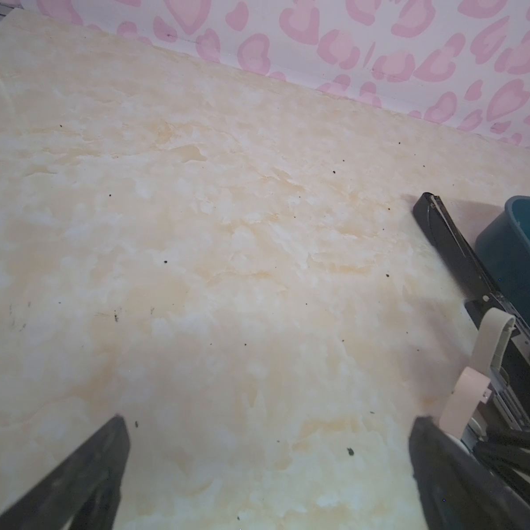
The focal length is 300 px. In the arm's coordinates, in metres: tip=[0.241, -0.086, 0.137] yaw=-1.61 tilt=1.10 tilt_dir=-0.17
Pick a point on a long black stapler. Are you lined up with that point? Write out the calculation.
Long black stapler: at (446, 239)
Spot straight below the gripper: (211, 465)
Offset right in the picture ≈ 0.256 m
Offset up in the picture ≈ 0.215 m
Picture right, in the arm's axes = (cos(yaw), sin(yaw)) = (cos(-1.61), sin(-1.61)) = (-0.039, -0.999)
Picture up, in the arm's axes = (-sin(yaw), cos(yaw)) = (0.999, -0.039)
Move = offset right × picture right + offset up × picture up = 0.256 × (-0.039, -0.999) + 0.215 × (0.999, -0.039) = (0.205, -0.264) m
New position = tip + move = (0.241, -0.086) + (0.205, -0.264) = (0.446, -0.350) m
Distance to move = √(0.205² + (-0.264)²) = 0.334 m
Lined up (within 0.02 m)? 0.334 ≥ 0.02, so no
